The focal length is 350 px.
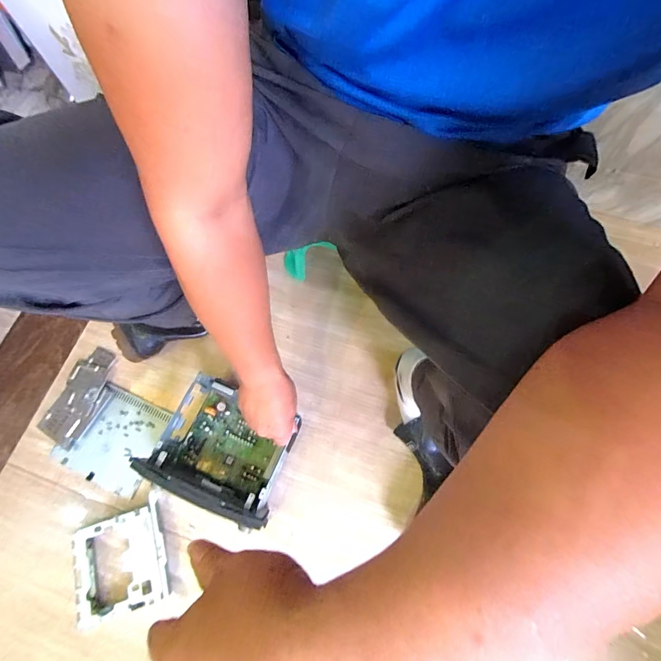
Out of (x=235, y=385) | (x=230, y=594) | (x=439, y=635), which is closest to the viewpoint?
(x=439, y=635)

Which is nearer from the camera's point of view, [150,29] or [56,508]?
[150,29]

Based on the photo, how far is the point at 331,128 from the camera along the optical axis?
0.333m

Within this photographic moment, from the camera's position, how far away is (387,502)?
0.598 meters

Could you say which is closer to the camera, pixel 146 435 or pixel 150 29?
pixel 150 29

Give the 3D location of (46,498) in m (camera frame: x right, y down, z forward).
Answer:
(-0.499, 0.295, 0.619)

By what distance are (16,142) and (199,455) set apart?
1.603 feet

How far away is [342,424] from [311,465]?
8.9 centimetres

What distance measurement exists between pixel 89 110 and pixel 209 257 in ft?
0.520

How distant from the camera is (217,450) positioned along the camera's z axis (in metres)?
0.611

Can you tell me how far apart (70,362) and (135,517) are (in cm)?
33.3

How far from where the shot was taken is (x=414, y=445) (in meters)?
0.603

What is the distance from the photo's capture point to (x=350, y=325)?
70.4 cm

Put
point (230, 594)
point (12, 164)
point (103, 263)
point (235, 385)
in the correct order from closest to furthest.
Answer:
point (230, 594)
point (12, 164)
point (103, 263)
point (235, 385)

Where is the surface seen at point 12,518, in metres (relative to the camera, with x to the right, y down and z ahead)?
(-0.547, 0.323, 0.606)

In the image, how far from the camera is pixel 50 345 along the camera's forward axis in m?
0.714

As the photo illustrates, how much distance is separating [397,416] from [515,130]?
1.545 ft

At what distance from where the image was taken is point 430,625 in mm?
118

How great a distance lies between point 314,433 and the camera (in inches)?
25.18

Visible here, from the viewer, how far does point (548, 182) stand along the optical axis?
330 millimetres

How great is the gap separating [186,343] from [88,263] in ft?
1.299

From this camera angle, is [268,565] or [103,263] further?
[103,263]

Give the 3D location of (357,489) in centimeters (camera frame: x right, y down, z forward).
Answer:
(4.7, 27.3, 60.7)
